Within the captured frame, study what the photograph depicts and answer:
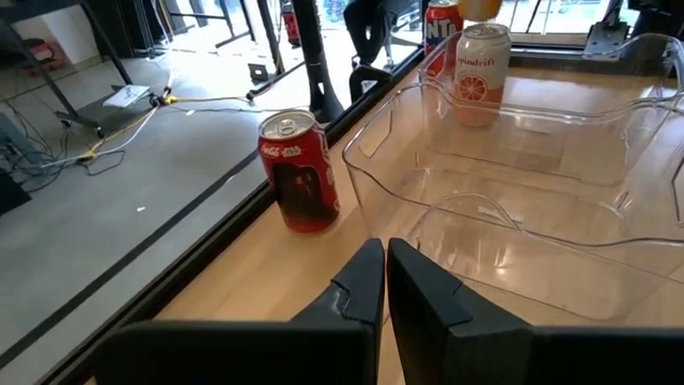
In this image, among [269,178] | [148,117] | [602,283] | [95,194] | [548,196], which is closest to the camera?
[602,283]

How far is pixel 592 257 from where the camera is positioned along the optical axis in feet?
0.719

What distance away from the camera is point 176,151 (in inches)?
96.85

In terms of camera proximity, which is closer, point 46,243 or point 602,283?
point 602,283

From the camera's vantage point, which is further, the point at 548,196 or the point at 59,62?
the point at 59,62

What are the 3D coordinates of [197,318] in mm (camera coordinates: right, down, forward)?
(-137, 113, 319)

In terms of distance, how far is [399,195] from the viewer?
0.406 metres

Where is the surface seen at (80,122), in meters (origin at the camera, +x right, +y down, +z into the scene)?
(-2.205, -0.614, 2.854)

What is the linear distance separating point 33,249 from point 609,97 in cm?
251.3

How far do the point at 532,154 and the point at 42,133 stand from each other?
151.47 inches

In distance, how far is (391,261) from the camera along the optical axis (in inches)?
3.63

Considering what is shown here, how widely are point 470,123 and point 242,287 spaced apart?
321mm

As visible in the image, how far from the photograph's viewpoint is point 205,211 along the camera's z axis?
187.5 cm

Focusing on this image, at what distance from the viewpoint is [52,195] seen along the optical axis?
224.3 cm

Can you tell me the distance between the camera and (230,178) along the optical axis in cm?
208.5

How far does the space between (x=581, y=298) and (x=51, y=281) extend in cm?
213.2

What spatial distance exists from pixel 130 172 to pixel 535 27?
2442 mm

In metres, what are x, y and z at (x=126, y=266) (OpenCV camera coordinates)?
(-1.044, 0.338, 1.640)

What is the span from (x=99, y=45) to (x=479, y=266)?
5.138m

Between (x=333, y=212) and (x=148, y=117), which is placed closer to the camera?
(x=333, y=212)

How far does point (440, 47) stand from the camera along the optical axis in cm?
47.1

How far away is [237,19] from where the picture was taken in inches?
163.32

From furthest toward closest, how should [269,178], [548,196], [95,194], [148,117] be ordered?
[148,117]
[95,194]
[548,196]
[269,178]
